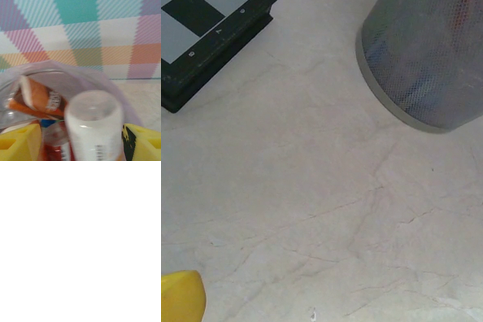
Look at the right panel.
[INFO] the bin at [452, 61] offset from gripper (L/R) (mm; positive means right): +108
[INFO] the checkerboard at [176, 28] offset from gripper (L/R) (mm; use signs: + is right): -152
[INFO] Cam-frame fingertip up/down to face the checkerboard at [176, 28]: up
